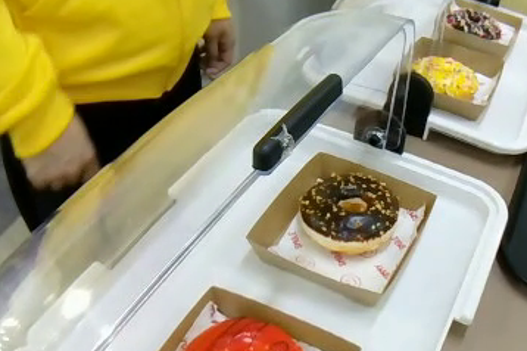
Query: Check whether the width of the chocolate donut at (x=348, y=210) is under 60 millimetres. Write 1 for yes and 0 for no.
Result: 0
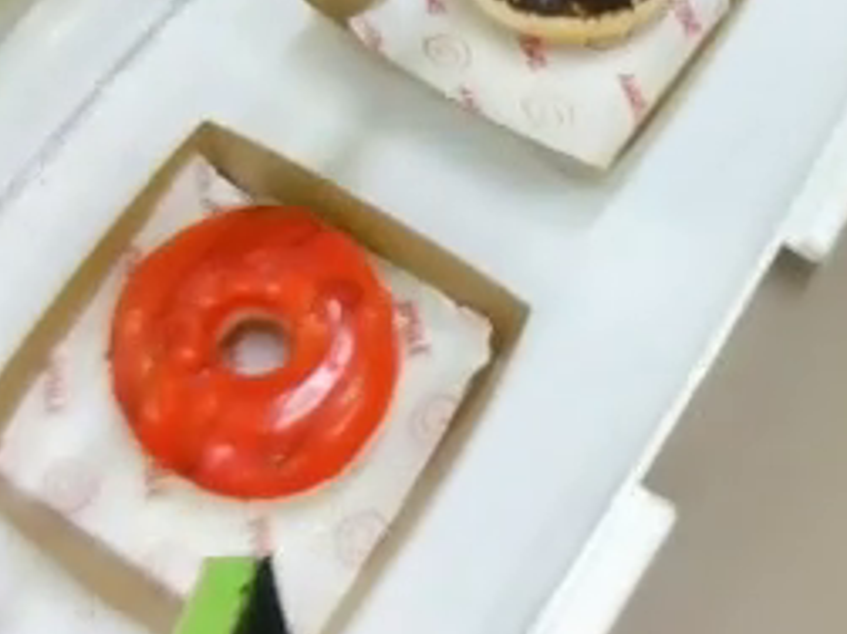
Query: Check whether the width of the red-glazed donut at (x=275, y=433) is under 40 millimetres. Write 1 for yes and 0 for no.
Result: 0
